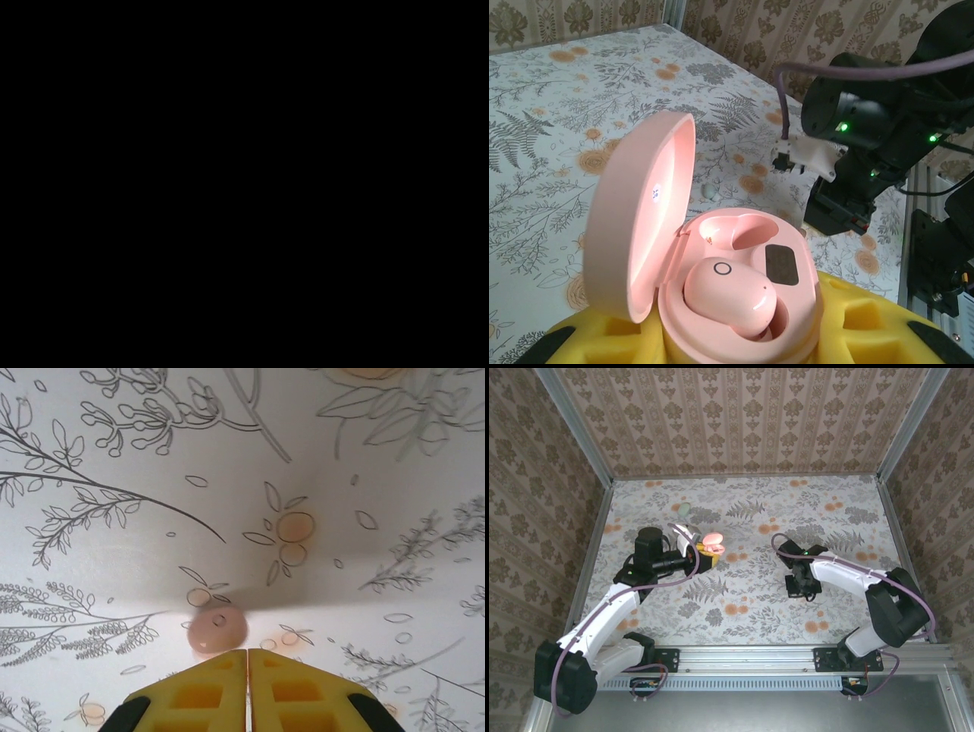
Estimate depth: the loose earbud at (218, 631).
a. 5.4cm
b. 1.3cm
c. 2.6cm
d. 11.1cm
d
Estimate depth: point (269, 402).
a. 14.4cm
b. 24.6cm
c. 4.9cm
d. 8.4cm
d
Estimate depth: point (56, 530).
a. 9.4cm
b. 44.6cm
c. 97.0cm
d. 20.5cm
a
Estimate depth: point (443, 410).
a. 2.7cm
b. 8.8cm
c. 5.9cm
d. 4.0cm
b
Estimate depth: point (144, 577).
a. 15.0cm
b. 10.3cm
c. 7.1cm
b
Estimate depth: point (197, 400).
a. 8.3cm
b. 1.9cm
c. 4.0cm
a
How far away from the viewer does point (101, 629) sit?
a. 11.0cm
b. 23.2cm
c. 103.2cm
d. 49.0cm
a
